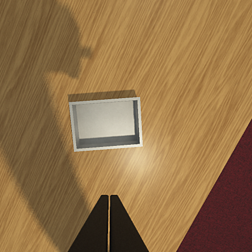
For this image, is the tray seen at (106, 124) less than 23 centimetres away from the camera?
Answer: no
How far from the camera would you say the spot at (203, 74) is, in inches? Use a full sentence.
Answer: From the lens, the spot at (203, 74) is about 14.6 inches away.
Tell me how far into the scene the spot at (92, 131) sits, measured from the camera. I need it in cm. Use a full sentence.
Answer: From where the picture was taken, the spot at (92, 131) is about 36.2 centimetres away.
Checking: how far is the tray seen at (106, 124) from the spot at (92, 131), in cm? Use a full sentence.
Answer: The distance from the tray seen at (106, 124) to the spot at (92, 131) is 3.4 centimetres.
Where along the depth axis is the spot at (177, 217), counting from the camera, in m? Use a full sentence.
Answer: The estimated depth of the spot at (177, 217) from the camera is 0.408 metres.
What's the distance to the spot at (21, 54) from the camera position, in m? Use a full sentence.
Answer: The spot at (21, 54) is at a depth of 0.332 metres.
